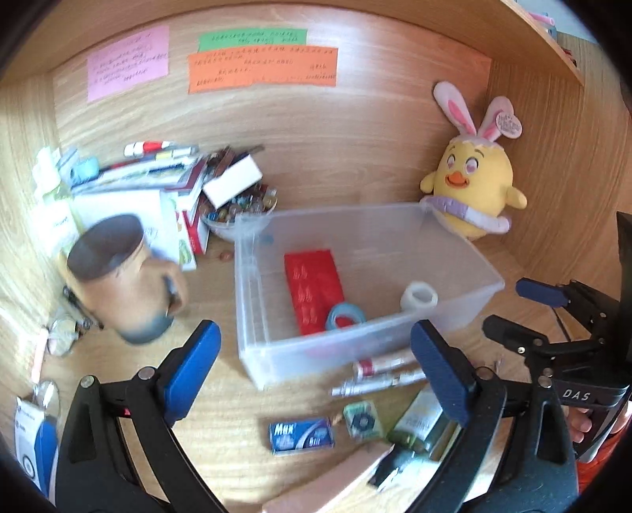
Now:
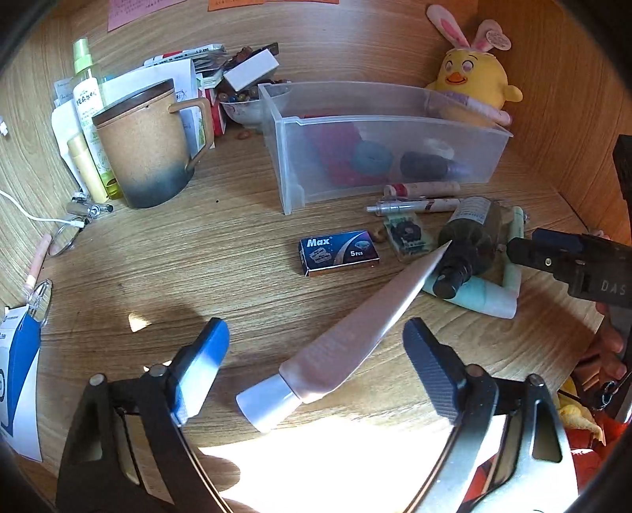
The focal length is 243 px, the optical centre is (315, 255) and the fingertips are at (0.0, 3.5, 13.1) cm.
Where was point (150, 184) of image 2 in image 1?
[134, 333]
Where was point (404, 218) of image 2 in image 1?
[362, 407]
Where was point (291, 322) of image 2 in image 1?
[261, 484]
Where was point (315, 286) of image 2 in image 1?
[280, 461]
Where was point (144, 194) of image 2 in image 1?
[131, 337]
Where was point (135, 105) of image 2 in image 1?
[105, 273]
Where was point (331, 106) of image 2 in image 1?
[312, 236]
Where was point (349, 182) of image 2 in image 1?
[319, 357]
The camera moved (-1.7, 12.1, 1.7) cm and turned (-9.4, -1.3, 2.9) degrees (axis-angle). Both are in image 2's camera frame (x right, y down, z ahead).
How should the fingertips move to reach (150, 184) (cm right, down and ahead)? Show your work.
Match in image 1: (134, 333)
Lens distortion: too large to triangulate
Depth by eye ≈ 18.3 cm
Right of the camera ≈ -15.6 cm
Down from the camera ≈ -6.7 cm
From the fingertips = (right, down, depth) − fingertips = (-15.6, -6.7, 18.3) − (0.0, 3.5, 13.1) = (-15.6, -10.2, 5.2) cm
Between the fingers? no
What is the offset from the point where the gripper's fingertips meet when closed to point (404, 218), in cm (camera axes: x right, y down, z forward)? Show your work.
Match in image 1: (362, 407)
Lens distortion: too large to triangulate
Depth by eye ≈ 17.0 cm
Right of the camera ≈ 6.5 cm
Down from the camera ≈ -2.7 cm
From the fingertips = (right, down, depth) − fingertips = (6.5, -2.7, 17.0) − (0.0, 3.5, 13.1) = (6.5, -6.2, 3.9) cm
Between the fingers? no
